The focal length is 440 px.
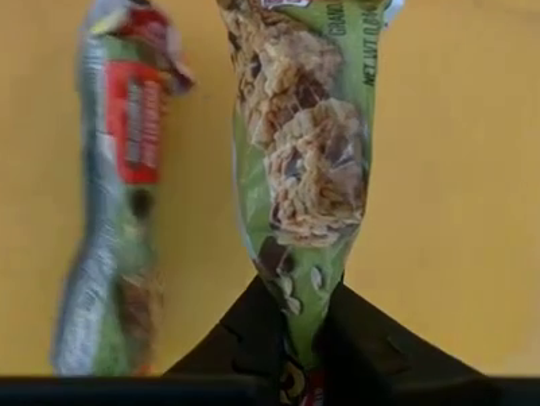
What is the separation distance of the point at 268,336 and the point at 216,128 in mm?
94

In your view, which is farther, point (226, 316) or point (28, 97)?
point (28, 97)

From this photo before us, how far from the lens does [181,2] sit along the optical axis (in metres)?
0.141

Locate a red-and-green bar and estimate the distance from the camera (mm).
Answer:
(303, 143), 74 mm

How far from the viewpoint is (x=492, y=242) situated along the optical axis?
0.565ft

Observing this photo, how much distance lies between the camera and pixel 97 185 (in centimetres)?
11.5

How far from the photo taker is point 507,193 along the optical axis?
16.9 cm

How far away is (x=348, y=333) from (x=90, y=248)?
0.080 metres

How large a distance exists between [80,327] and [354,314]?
82 mm

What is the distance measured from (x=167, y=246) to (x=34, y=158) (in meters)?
0.053

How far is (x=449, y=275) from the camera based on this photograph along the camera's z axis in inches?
6.77

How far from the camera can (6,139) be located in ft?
0.452

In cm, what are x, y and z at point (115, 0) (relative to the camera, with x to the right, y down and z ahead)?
(-3.7, -4.8, 10.3)

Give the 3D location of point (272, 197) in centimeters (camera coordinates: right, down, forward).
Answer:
(0.0, -0.1, 7.5)

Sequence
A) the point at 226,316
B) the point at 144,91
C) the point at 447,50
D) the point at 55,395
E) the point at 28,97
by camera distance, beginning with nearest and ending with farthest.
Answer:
the point at 55,395 → the point at 226,316 → the point at 144,91 → the point at 28,97 → the point at 447,50

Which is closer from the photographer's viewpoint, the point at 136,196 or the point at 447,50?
the point at 136,196

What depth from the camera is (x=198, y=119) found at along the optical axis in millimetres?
147

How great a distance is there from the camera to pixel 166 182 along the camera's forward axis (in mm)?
149
